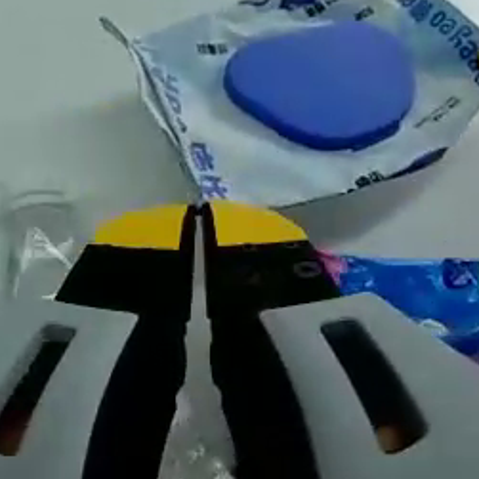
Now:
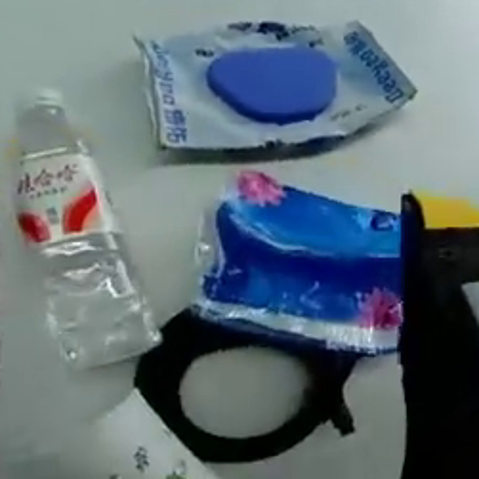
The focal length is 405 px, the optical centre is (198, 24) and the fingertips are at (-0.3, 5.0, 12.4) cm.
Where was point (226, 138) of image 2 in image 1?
[285, 184]
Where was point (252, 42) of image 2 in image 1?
[277, 23]
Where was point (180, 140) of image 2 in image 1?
[215, 196]
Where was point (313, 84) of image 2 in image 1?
[384, 77]
